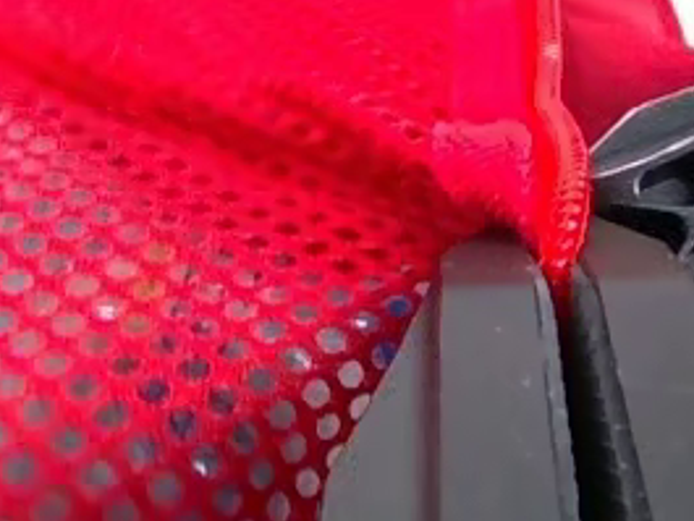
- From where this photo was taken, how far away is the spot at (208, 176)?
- Close to 11.8cm.
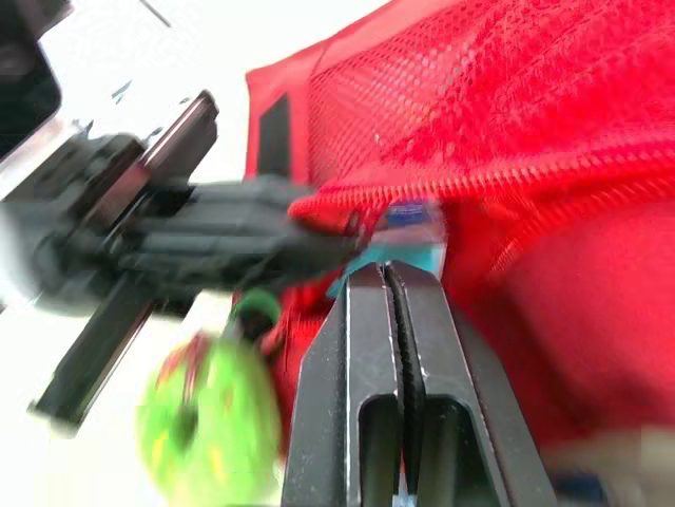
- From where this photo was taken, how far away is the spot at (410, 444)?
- Close to 6.1cm.
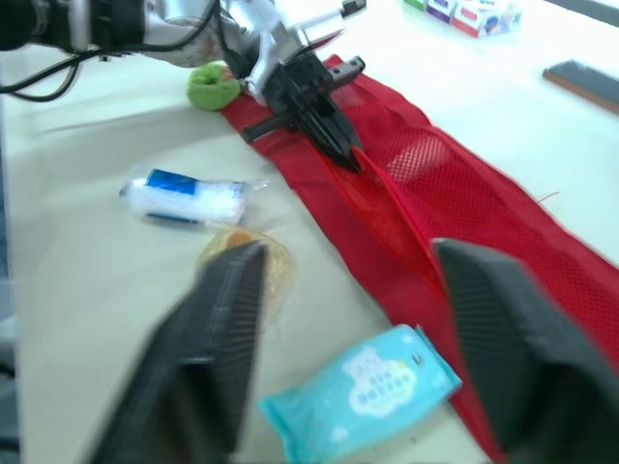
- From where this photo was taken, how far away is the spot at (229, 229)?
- Close to 28.7cm.
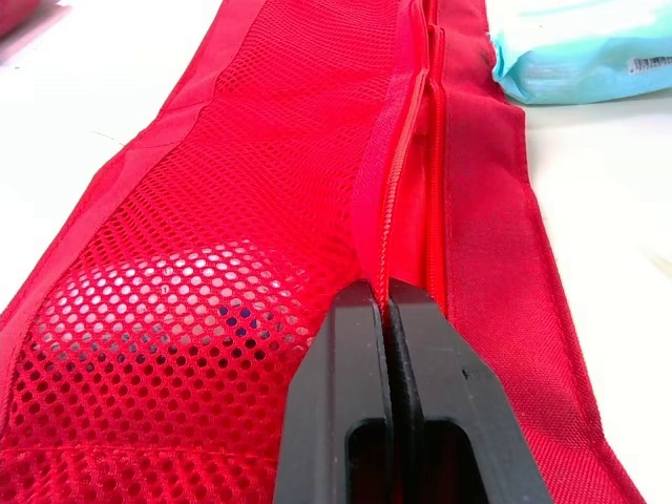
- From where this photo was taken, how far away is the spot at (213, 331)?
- Close to 10.4cm.
